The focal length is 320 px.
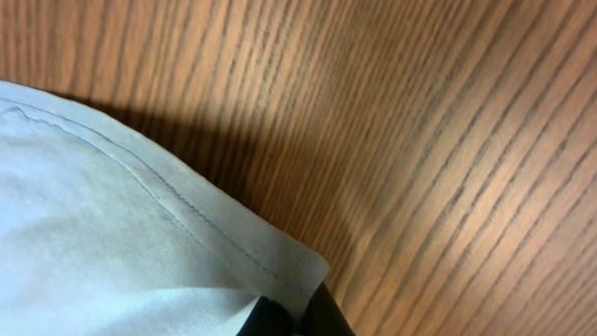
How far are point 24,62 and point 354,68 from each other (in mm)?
149

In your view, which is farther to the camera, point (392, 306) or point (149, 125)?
point (392, 306)

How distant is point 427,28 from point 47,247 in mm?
197

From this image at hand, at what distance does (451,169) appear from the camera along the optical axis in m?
0.142

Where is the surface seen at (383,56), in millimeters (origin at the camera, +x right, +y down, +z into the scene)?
(34, -45, 129)

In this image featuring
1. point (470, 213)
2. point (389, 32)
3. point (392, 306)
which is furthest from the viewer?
point (392, 306)

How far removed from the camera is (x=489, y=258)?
154 millimetres

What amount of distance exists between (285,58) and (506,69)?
8.7cm

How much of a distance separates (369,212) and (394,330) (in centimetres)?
7.4

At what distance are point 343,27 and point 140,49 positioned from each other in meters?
0.087

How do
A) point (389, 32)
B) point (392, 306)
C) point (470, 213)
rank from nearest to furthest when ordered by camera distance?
1. point (389, 32)
2. point (470, 213)
3. point (392, 306)

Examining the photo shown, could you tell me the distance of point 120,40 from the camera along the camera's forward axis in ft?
0.450

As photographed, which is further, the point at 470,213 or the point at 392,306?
the point at 392,306

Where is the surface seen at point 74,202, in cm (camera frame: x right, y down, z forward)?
(-10.1, 1.6, 14.3)

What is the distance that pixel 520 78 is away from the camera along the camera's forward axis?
12.6 cm

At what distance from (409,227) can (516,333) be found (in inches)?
3.40

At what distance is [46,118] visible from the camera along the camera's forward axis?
0.438 feet

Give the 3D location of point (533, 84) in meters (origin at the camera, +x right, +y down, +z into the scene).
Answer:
(0.093, -0.033, 0.127)

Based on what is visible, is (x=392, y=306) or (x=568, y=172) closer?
(x=568, y=172)

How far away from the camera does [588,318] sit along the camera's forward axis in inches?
6.29

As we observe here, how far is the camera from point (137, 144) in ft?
0.444

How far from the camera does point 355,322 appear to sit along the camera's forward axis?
0.176 meters

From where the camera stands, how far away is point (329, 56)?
0.131 meters
